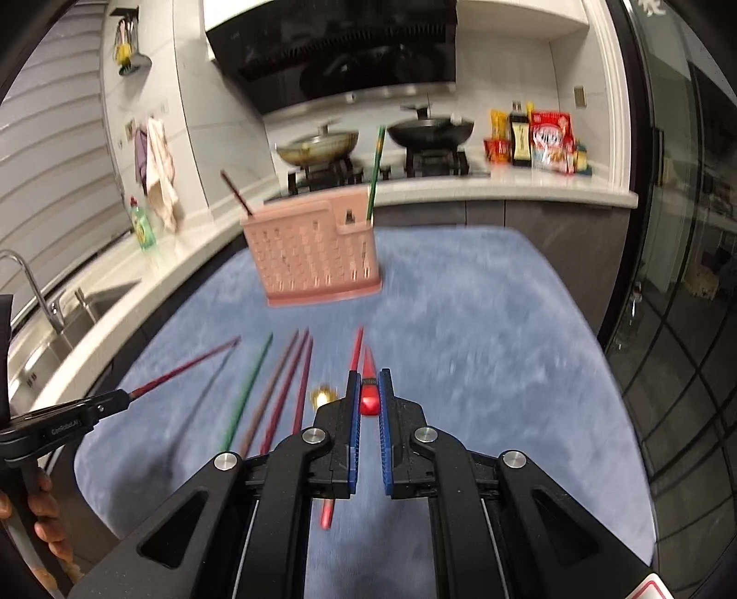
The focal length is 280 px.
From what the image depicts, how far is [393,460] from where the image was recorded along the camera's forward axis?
0.219 ft

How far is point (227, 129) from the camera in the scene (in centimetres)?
85.9

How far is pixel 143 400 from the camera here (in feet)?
0.963

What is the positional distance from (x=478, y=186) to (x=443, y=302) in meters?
0.490

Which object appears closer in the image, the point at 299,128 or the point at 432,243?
the point at 432,243

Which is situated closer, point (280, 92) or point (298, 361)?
point (298, 361)

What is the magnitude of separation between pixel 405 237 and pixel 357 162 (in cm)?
81.1

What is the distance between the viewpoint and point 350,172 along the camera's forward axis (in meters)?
1.049

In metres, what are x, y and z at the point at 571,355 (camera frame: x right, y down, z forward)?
(0.230, 0.052, 0.264)

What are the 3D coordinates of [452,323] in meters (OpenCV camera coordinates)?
(0.101, 0.017, 0.344)

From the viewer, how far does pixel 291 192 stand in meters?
0.929

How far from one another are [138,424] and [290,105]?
51.28 inches

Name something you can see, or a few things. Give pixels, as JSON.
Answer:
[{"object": "bright red chopstick", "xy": [369, 400]}]

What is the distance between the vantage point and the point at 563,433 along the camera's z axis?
198mm

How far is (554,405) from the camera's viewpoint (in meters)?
0.223

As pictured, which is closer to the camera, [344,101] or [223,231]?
[223,231]

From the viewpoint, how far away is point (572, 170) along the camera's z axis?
0.776 meters

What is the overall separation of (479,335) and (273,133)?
1.367m
